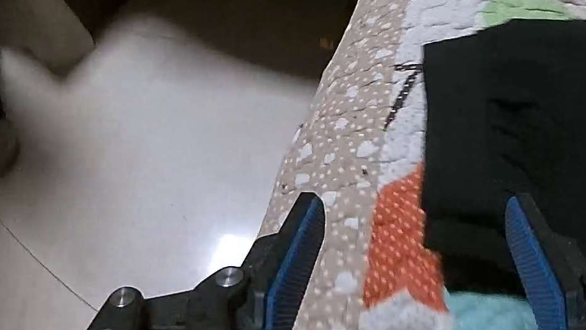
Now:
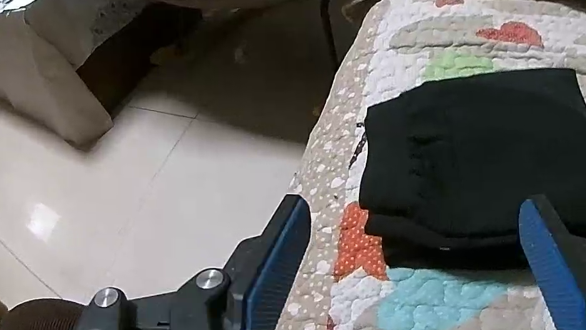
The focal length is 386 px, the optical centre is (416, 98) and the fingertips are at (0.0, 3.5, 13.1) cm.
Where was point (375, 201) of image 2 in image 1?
[437, 194]
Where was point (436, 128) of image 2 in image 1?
[529, 90]
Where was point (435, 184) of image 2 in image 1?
[527, 177]
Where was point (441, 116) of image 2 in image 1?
[538, 74]
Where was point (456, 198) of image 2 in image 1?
[554, 199]
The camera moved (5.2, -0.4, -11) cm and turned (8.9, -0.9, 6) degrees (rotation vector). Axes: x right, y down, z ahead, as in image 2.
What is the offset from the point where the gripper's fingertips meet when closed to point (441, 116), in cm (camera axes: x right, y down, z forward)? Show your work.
Same point in image 1: (538, 74)
Lens distortion: small
With the camera's turn undone = (538, 74) rotated by (-8.9, 0.9, -6) degrees = (545, 121)
Parallax in x = 545 - 441 = 104 px
Pixels from centre = 545 - 416 = 129 px
Depth = (focal length * move right - pixels from centre * move ahead) / parallax = (386 * 5.2 - 129 * (-11)) / 104 = (2007.2 - (-1419)) / 104 = 3426.2 / 104 = 32.9 cm
Right of the camera = (x - centre x) * depth / focal length = (441 - 416) * 32.9 / 386 = 2.1 cm
Down from the camera = (y - centre y) * depth / focal length = (116 - 98) * 32.9 / 386 = 1.5 cm
From the fingertips = (right, down, depth) - fingertips = (2.1, 1.5, 32.9) - (0.0, 3.5, 13.1) = (2.1, -2.0, 19.8) cm
Would the fingertips close on that exact spot? no
